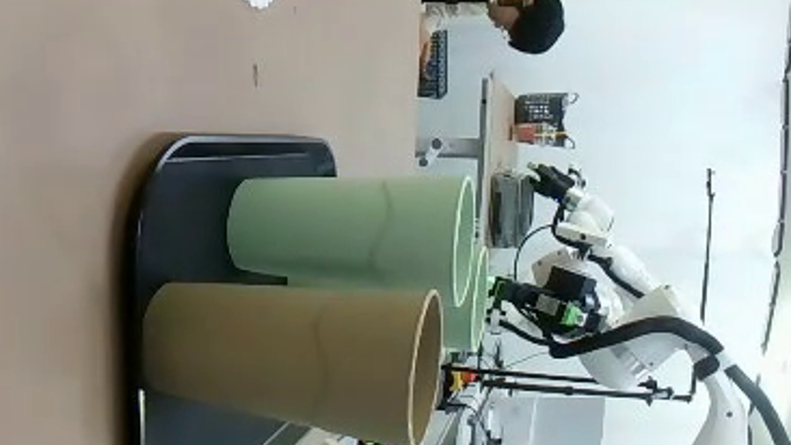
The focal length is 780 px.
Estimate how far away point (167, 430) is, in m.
0.458
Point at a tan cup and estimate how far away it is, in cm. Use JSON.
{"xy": [336, 359], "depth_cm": 38.5}
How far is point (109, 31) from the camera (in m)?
0.378
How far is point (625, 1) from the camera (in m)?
3.266
